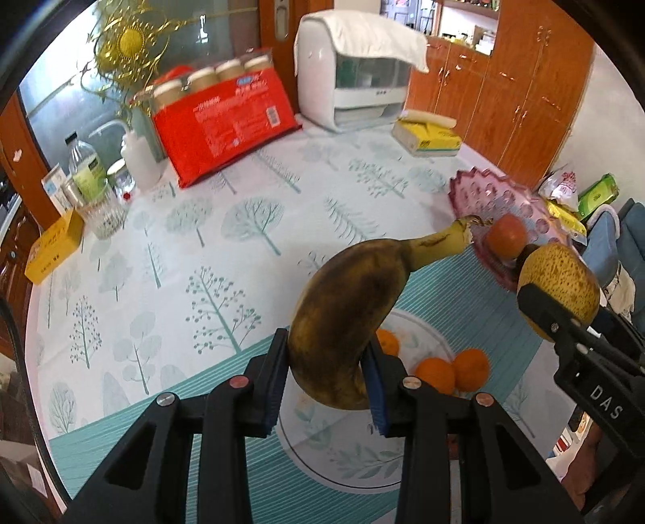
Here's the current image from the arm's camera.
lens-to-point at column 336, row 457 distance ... 187 mm
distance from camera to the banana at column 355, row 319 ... 90 mm
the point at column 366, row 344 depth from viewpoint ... 97 mm
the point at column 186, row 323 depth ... 257 mm
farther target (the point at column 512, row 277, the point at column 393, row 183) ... the point at column 393, row 183
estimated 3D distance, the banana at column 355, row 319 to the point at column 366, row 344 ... 15 mm
